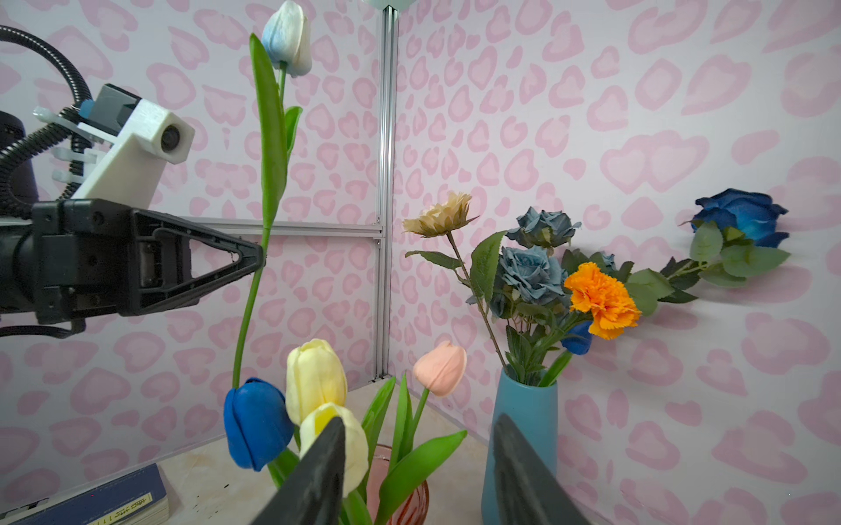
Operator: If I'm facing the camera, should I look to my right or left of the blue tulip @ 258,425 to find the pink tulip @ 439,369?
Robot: left
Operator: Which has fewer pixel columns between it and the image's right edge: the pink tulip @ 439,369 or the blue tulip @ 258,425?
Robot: the pink tulip
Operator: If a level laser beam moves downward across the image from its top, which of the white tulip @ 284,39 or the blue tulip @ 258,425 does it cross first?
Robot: the white tulip
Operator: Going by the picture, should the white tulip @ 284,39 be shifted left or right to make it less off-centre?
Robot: right
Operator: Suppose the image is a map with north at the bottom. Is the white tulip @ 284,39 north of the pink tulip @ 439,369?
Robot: no
